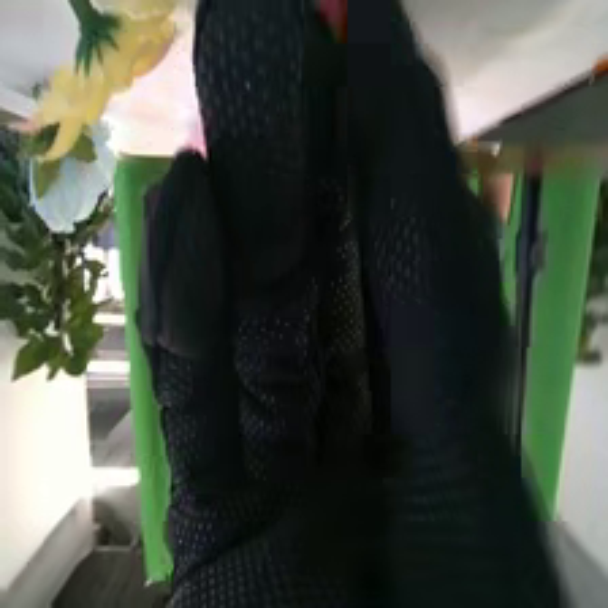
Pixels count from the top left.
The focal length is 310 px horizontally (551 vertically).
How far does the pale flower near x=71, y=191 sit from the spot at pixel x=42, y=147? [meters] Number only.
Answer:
0.016
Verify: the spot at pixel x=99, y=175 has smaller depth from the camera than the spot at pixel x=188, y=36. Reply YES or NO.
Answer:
NO.
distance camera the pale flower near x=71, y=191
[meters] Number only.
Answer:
0.154
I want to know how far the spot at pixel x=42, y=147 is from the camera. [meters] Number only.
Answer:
0.149
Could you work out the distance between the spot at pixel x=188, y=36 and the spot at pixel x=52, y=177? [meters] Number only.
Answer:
0.094
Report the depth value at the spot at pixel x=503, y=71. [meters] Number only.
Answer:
0.120
